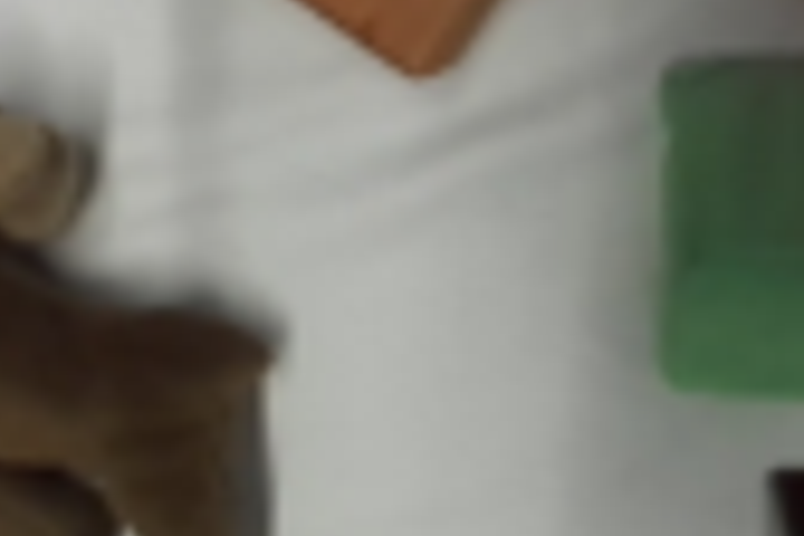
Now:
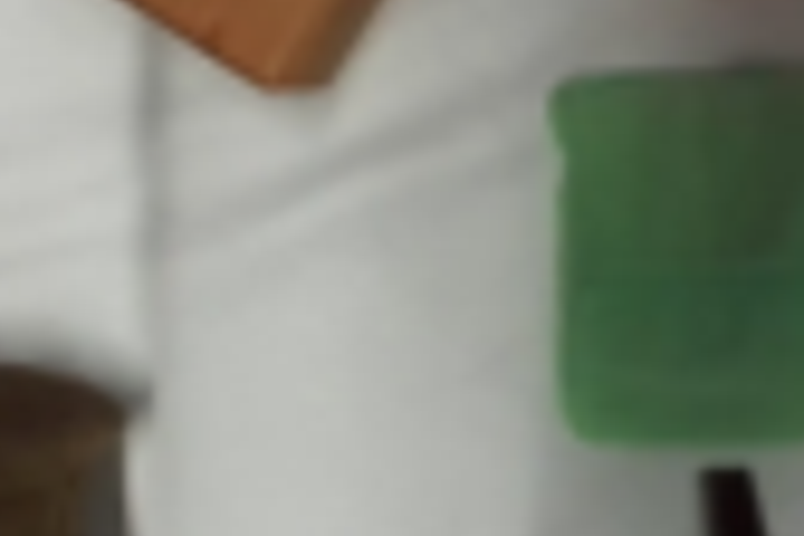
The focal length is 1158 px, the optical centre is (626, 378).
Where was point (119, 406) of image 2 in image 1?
[264, 347]
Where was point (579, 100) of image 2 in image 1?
[687, 85]
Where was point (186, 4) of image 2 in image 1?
out of view
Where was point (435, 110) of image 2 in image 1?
[554, 88]
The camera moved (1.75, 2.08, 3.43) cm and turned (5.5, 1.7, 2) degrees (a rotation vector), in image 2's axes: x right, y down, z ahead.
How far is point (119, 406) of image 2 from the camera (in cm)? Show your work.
Same point in image 1: (264, 347)
Lens distortion: small
With the camera's turn undone = (264, 347) rotated by (-5.5, -1.7, -2) degrees = (226, 472)
Shift in x = 226 − 119 = 107 px
Pixels from centre = 226 − 626 = -400 px
Depth = (focal length × move right − pixels from centre × move ahead) / shift = (1158 × 1.75 − (-400) × 3.43) / 107 = (2026.5 − (-1372)) / 107 = 3398.5 / 107 = 31.8 cm
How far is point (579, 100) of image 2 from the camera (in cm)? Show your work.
Same point in image 1: (687, 85)
Lens distortion: small
With the camera's turn undone = (687, 85) rotated by (-5.5, -1.7, -2) degrees = (644, 200)
Shift in y = 200 − 100 = 100 px
Pixels from centre = 200 − 378 = -178 px
Depth = (focal length × move down − pixels from centre × move ahead) / shift = (1158 × 2.08 − (-178) × 3.43) / 100 = (2408.64 − (-610.54)) / 100 = 3019.18 / 100 = 30.2 cm
